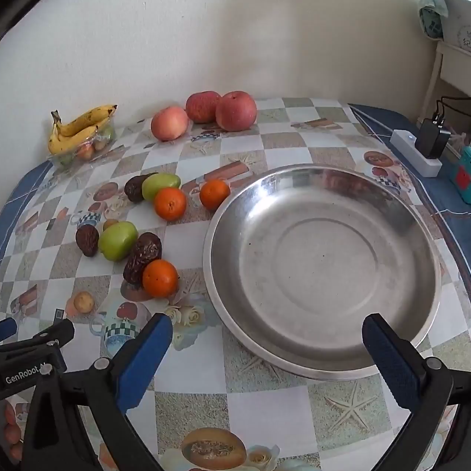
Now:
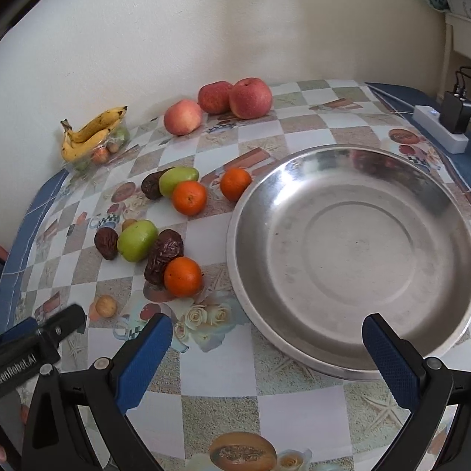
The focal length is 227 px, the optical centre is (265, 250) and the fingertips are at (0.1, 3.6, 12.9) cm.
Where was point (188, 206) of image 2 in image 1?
[169, 212]
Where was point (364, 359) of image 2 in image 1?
[329, 361]
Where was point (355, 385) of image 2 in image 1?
[319, 386]
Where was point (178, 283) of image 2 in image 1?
[156, 284]
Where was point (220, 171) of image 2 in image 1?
[200, 180]
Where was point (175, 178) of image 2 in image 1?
[158, 184]
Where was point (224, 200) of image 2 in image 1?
[202, 208]
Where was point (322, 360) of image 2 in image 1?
[292, 362]
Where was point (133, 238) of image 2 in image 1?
[114, 238]
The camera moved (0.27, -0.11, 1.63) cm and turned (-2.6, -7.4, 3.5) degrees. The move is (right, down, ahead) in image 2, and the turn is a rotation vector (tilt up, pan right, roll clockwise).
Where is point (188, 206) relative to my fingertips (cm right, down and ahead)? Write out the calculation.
Match in image 1: (169, 212)
Lens distortion: too large to triangulate
Depth ≈ 23.3 cm
Right of the camera ≈ -8.3 cm
Down from the camera ≈ -4.7 cm
From the fingertips = (right, down, depth) - fingertips = (-8.3, -4.7, 23.3) - (0.1, 3.6, 12.9) = (-8.4, -8.3, 10.4) cm
Would the fingertips close on that exact spot? no
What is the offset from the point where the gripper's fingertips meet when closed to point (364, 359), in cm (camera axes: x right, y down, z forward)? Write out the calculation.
Match in image 1: (329, 361)
Lens distortion: too large to triangulate
Depth ≈ 13.7 cm
Right of the camera ≈ 7.0 cm
Down from the camera ≈ 7.7 cm
From the fingertips = (right, down, depth) - fingertips = (7.0, 7.7, 13.7) - (0.1, 3.6, 12.9) = (6.9, 4.1, 0.8) cm
Would the fingertips close on that exact spot? no
